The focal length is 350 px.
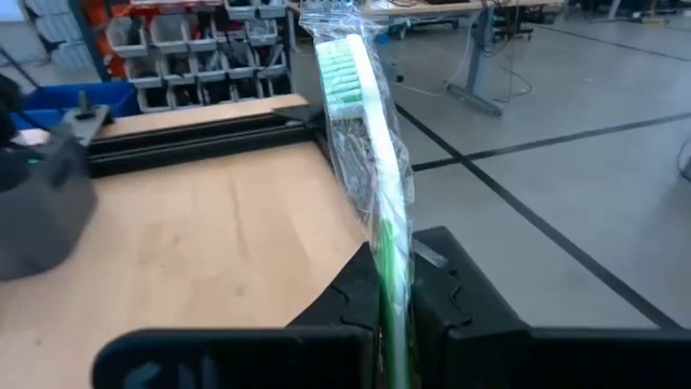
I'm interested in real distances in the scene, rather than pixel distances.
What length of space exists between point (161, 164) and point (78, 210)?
0.118 m

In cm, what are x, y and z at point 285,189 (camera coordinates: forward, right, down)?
(38.8, -6.9, -0.7)

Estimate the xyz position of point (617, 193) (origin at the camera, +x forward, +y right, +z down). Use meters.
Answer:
(1.819, 1.427, -0.012)

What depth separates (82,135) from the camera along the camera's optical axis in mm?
437

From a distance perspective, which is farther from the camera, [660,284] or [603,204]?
[603,204]

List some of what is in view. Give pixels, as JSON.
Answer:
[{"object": "green toothbrush", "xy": [387, 164]}]

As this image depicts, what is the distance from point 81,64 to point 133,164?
2.286m

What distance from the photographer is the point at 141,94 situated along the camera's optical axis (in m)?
1.854

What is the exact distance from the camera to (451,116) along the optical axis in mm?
2658

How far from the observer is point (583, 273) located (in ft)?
4.539

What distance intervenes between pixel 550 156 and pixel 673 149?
0.817m

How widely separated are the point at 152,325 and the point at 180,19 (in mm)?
1914

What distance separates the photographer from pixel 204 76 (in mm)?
1842

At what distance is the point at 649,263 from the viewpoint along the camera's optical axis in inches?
56.18

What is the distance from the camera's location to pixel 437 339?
0.060 metres

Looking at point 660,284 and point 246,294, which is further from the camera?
point 660,284

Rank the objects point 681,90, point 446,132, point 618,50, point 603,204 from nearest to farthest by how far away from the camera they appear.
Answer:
point 603,204 → point 446,132 → point 681,90 → point 618,50

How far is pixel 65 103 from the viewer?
1.908 metres
